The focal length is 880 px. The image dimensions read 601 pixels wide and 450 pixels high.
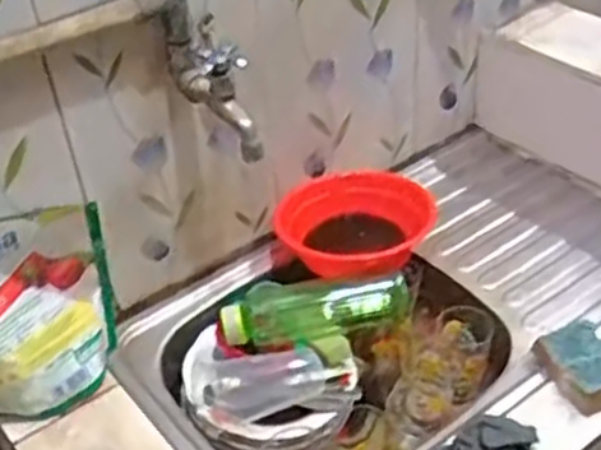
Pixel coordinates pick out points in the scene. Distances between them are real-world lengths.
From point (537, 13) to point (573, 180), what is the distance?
0.24 m

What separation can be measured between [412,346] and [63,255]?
42.1cm

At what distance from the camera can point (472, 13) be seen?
1171 mm

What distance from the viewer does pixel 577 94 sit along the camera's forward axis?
46.95 inches

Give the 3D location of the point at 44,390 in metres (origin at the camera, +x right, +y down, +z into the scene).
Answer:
(-0.278, 0.180, 0.949)

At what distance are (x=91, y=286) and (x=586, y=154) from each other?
687mm

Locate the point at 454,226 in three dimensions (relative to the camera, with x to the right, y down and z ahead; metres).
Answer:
(0.211, 0.002, 1.198)

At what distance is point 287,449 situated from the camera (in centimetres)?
98.2

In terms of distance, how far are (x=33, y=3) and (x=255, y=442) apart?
515 millimetres

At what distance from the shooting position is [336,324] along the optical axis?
41.72 inches

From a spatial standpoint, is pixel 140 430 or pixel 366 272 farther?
pixel 366 272

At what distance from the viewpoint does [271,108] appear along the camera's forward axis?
1.09 meters

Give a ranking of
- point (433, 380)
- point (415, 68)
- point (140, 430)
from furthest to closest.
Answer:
point (415, 68), point (433, 380), point (140, 430)

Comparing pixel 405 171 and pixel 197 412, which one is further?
pixel 405 171

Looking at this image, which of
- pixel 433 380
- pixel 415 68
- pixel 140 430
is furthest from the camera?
pixel 415 68

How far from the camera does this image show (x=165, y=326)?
1.03 metres

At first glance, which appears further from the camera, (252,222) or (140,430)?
(252,222)

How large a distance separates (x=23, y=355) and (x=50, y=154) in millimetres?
212

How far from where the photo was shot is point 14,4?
0.80 metres

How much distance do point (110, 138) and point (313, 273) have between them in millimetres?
306

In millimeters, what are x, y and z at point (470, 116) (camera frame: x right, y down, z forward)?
(247, -158, 1283)

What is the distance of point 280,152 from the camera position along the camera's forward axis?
113.8 cm

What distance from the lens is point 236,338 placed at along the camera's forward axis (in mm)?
1017
